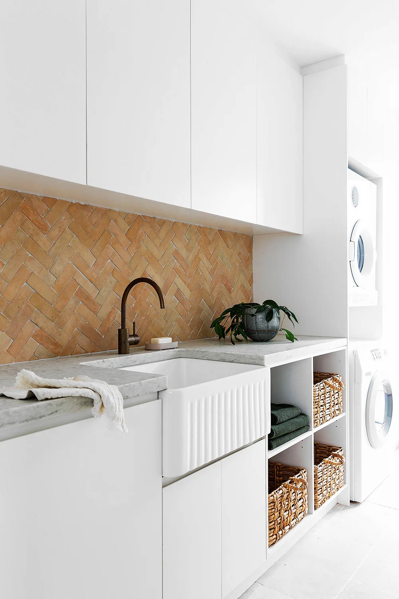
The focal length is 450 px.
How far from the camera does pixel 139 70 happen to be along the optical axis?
5.34 feet

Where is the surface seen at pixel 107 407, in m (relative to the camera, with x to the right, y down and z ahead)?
(-0.22, 0.26, 1.08)

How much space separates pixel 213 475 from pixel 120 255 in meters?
1.04

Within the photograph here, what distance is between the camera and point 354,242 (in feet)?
8.95

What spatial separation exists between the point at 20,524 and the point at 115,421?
0.29 m

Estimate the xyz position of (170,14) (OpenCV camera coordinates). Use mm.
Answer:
(-112, -1100, 1757)

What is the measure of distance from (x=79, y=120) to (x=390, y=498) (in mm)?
2610

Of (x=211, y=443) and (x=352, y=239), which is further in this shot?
(x=352, y=239)

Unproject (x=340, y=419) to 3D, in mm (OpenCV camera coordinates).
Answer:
(798, 679, 2562)

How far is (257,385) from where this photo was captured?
1724mm

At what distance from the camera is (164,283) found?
2295mm

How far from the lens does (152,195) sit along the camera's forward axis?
5.61 ft

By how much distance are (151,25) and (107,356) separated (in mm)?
1269

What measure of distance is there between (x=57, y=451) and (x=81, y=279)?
973 millimetres

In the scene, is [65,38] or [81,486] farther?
[65,38]

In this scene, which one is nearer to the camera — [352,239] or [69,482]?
[69,482]

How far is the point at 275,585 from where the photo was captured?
6.12ft

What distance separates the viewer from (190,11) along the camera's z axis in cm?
185

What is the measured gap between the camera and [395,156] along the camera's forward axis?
3.43 meters

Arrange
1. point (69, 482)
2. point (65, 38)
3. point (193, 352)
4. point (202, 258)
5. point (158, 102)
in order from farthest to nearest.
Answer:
point (202, 258)
point (193, 352)
point (158, 102)
point (65, 38)
point (69, 482)

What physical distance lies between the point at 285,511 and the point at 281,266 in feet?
4.62

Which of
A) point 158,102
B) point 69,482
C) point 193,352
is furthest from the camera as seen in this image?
point 193,352

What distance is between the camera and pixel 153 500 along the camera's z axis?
4.24ft
